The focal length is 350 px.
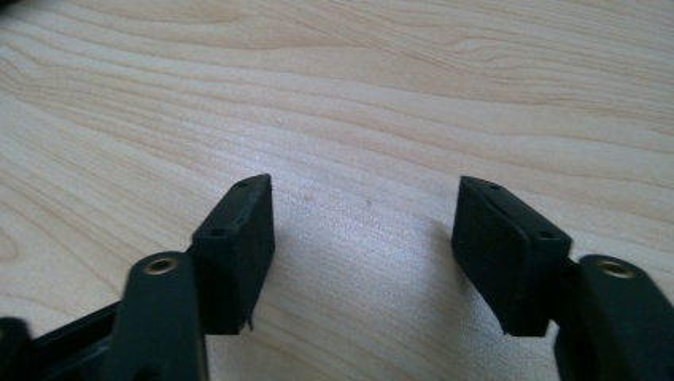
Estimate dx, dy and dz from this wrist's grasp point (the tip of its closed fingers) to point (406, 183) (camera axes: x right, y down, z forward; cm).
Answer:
(1.5, -1.1, 0.5)

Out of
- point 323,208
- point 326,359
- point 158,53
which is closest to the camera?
point 326,359

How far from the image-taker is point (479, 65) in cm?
14.5

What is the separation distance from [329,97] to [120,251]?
0.297 ft

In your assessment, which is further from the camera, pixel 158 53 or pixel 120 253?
pixel 158 53

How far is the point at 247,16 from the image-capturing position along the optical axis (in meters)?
0.162

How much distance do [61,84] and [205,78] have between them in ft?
0.193

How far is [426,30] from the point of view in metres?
0.157

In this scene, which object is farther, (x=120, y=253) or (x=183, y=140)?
(x=183, y=140)

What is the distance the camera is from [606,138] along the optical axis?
12.6 centimetres

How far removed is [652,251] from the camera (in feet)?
0.346

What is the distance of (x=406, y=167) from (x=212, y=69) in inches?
3.59

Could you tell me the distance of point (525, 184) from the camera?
117mm

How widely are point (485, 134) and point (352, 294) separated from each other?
0.254 ft

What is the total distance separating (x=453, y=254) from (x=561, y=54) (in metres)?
0.110

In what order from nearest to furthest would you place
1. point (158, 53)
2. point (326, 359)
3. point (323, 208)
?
point (326, 359) → point (323, 208) → point (158, 53)

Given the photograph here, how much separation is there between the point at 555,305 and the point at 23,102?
0.622 ft

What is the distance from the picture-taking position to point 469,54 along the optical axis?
149 mm

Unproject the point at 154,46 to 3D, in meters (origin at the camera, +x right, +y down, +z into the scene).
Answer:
(-0.080, -0.064, 0.151)

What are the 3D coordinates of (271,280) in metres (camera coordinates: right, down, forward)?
(-0.019, 0.026, 0.101)

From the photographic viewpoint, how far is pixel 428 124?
0.130 m

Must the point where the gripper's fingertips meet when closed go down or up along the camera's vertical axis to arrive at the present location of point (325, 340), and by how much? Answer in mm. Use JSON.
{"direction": "down", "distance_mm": 32}

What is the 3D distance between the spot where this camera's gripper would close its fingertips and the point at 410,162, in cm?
2.7

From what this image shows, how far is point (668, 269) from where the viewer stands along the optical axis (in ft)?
0.337

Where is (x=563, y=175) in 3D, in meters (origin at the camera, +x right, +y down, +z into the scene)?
(0.079, -0.006, 0.119)

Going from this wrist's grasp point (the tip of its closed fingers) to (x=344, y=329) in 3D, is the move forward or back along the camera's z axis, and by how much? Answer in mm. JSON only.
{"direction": "back", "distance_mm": 18}

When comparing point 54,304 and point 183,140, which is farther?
point 183,140
